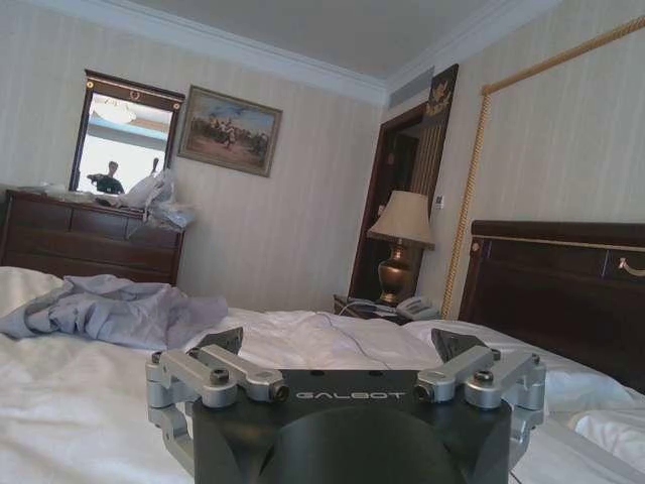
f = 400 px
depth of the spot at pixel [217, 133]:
10.7 feet
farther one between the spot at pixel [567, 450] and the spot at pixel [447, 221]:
the spot at pixel [447, 221]
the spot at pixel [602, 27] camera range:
5.2 feet
